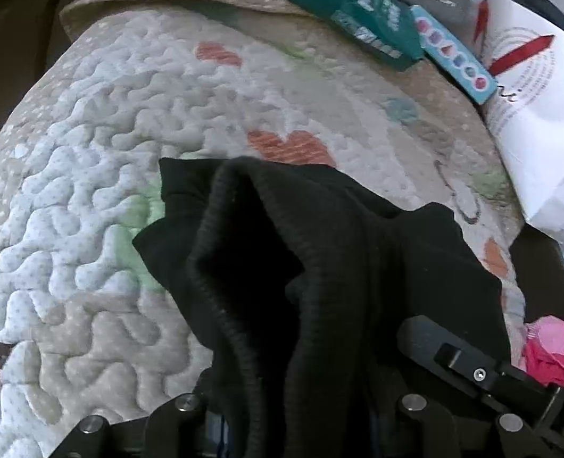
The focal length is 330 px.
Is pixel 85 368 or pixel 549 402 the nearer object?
pixel 549 402

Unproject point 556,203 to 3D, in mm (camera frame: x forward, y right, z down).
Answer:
(420, 475, -56)

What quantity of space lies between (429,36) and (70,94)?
0.517 metres

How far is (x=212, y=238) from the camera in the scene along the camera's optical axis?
0.093 metres

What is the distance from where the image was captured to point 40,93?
0.172 m

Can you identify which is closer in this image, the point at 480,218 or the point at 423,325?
the point at 423,325

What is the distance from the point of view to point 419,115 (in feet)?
1.451

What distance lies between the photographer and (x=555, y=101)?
377mm

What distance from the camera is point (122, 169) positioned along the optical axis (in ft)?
0.550

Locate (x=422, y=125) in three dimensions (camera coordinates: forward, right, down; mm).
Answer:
(450, 212, -162)

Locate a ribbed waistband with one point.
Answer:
[303,268]

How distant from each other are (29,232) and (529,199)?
652mm

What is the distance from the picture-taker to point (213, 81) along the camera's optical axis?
9.32 inches

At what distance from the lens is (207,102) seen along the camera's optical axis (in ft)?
0.729

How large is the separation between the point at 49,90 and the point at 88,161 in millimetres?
86

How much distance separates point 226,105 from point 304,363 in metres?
0.208

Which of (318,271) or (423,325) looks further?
(423,325)

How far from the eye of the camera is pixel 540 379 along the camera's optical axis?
31.5 cm
